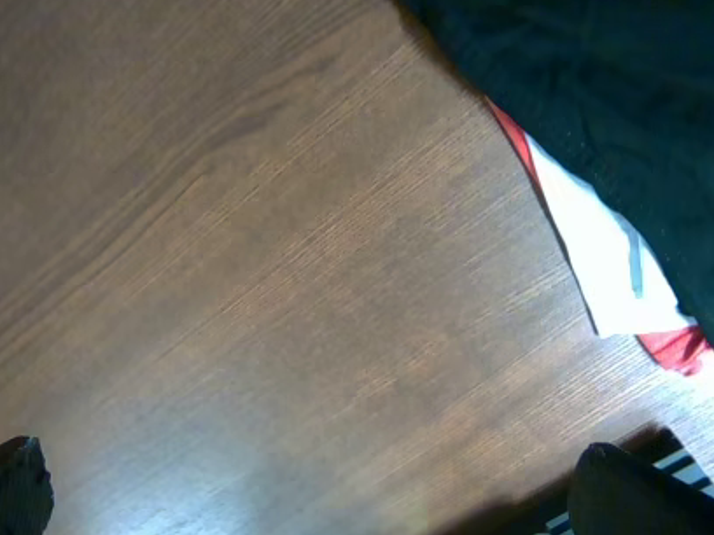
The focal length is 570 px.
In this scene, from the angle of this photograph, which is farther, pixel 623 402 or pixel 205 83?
pixel 623 402

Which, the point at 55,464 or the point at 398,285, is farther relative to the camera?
the point at 55,464

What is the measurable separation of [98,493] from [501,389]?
316 millimetres

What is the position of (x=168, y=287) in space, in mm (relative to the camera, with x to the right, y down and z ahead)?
(-128, 14, 376)

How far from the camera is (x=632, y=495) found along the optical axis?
0.083 meters

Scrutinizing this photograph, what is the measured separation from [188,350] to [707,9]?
1.184 feet

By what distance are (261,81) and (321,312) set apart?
0.151 m

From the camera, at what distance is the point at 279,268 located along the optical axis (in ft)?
1.210

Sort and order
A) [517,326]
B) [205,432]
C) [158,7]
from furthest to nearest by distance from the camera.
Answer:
[205,432] > [517,326] > [158,7]

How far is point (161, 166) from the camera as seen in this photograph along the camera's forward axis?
0.352m

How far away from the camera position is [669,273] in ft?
1.103

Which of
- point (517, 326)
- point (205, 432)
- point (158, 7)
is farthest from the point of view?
point (205, 432)

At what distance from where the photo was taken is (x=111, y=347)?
391 millimetres

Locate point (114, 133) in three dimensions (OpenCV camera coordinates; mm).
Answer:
(-154, -85, 346)

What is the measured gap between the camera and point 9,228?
368 mm

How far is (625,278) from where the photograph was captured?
13.89 inches

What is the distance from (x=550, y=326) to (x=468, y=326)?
5.1cm

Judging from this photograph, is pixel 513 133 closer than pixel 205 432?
Yes

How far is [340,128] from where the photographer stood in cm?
34.1

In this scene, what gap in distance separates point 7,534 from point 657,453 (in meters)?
0.404

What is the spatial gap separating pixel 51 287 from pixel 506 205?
30.8 cm

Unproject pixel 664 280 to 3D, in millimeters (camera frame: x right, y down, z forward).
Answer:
(179, 8, 348)

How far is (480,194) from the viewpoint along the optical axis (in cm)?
35.0
